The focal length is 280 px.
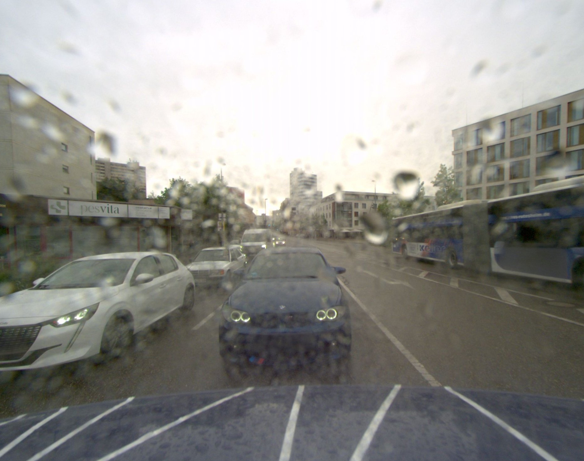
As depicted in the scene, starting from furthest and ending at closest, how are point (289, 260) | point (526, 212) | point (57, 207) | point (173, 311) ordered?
point (57, 207)
point (526, 212)
point (173, 311)
point (289, 260)

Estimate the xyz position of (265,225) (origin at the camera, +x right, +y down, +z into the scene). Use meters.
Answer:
(-5.83, -1.11, 65.86)

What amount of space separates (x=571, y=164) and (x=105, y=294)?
5283 centimetres

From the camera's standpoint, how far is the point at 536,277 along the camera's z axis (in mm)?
8052

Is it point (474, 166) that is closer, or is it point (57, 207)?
point (57, 207)

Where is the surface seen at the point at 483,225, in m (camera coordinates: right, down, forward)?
(7.10, -0.17, 10.26)

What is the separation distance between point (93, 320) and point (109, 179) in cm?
6755

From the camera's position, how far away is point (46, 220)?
53.1 ft

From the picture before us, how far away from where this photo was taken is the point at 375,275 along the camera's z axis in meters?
12.1

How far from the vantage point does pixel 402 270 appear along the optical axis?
13.3 m

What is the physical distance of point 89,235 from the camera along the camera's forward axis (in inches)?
699

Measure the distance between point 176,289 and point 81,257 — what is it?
50.1 ft

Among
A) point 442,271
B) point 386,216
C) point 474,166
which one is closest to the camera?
point 442,271

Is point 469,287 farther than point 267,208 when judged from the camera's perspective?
No

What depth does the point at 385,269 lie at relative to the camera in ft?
46.6

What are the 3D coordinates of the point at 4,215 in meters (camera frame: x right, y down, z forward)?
(-11.51, -0.57, 11.94)

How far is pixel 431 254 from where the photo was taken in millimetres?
14499

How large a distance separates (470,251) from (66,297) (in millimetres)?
12503

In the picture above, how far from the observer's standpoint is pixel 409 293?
8139mm

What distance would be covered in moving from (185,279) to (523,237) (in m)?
10.4

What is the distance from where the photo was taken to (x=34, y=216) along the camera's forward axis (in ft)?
49.1

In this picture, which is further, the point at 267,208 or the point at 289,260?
the point at 267,208

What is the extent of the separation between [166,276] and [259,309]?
3.31 metres
